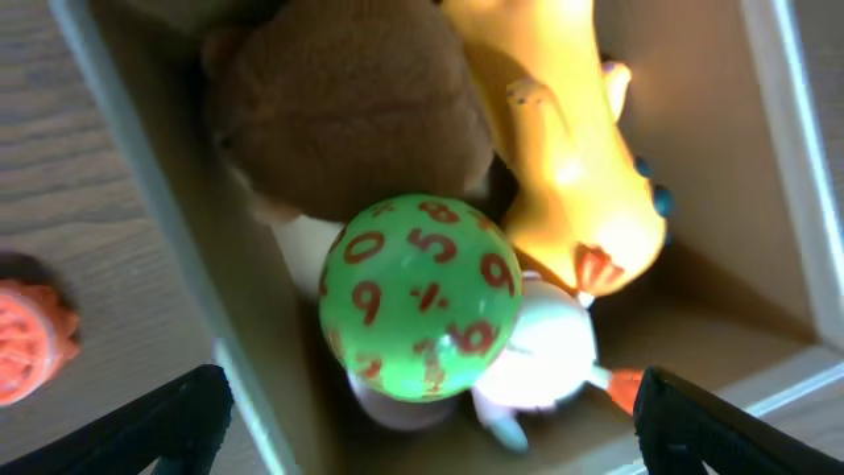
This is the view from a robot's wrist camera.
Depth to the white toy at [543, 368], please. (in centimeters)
15.2

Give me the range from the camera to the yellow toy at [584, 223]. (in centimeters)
15.8

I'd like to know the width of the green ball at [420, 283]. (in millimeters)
57

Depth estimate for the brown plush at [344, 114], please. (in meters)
0.131

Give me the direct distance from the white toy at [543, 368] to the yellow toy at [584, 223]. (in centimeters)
5.5

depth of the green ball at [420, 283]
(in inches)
4.4

